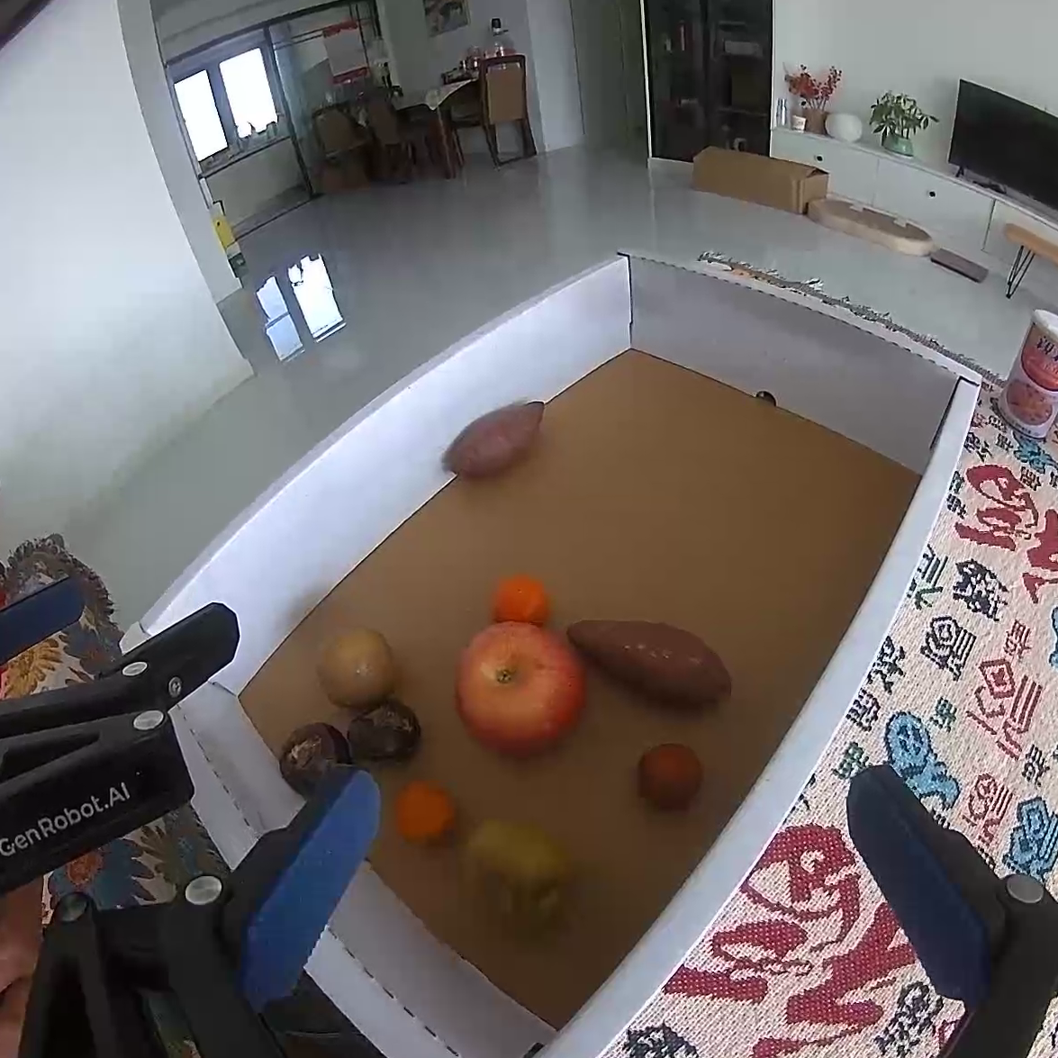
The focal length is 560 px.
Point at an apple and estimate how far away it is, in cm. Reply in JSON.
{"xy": [518, 686], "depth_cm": 24.9}
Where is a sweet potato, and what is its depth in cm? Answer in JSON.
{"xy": [650, 662], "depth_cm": 27.0}
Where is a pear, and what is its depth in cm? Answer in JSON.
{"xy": [516, 869], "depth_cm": 21.6}
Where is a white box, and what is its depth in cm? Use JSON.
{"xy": [862, 610], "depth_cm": 21.0}
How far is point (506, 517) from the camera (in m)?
0.372
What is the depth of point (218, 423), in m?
1.407
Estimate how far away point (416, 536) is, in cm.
36.9
